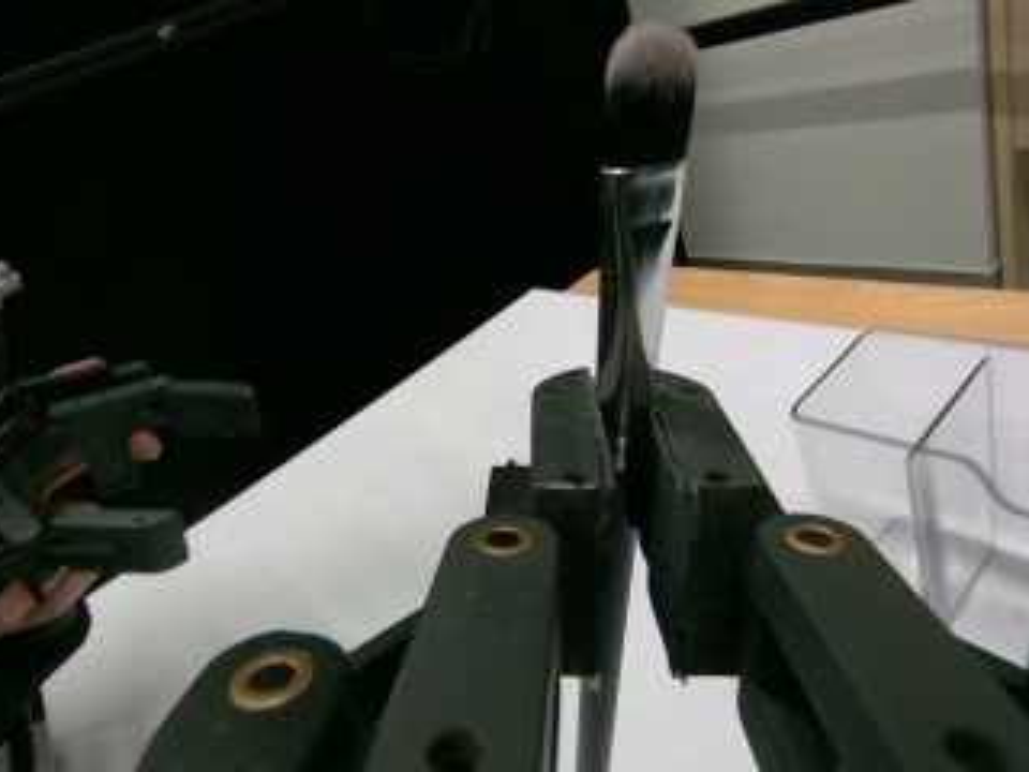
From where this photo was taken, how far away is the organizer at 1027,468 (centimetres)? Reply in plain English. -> From where the picture was taken, the organizer at 1027,468 is about 25 cm away.
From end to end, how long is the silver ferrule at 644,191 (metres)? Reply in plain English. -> The estimate for the length of the silver ferrule at 644,191 is 0.04 m.
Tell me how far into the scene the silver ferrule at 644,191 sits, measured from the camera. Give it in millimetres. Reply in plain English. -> The distance from the camera to the silver ferrule at 644,191 is 81 mm.
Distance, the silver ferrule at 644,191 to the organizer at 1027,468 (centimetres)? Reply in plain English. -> The organizer at 1027,468 lies at a distance from the silver ferrule at 644,191 of about 24 cm.
